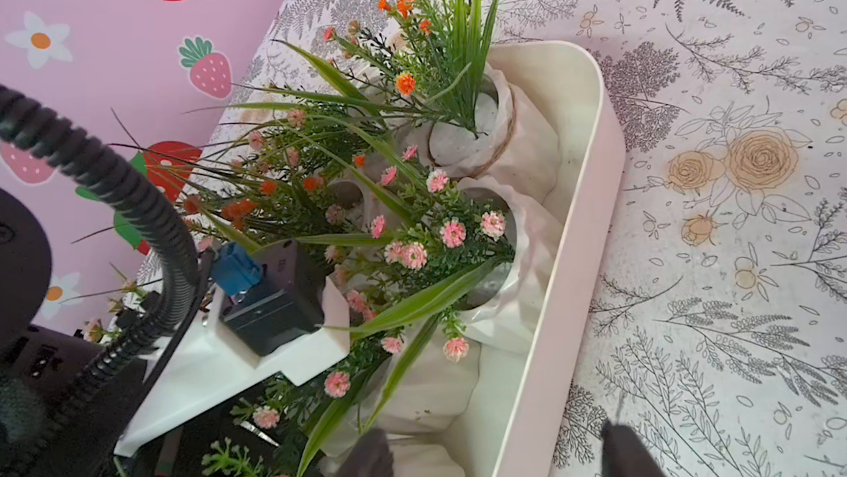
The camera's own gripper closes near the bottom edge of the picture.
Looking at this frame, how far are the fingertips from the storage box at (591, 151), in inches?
Distance from the claw tips to the storage box at (591, 151) is estimated at 7.9 inches.
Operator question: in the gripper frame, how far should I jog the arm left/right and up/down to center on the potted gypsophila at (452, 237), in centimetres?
The sideways and vertical offset from the gripper's axis to the potted gypsophila at (452, 237) is 1.9 centimetres left and 2.5 centimetres down.
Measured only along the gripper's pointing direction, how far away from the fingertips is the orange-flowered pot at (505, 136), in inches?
Looking down the gripper's axis, the fingertips are behind the orange-flowered pot at (505, 136) by 9.3 inches.
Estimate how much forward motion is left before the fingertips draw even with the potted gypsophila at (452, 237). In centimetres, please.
The forward offset of the potted gypsophila at (452, 237) from the gripper's fingertips along the approach axis is 11.6 centimetres.
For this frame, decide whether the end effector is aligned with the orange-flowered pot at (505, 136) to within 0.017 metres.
no
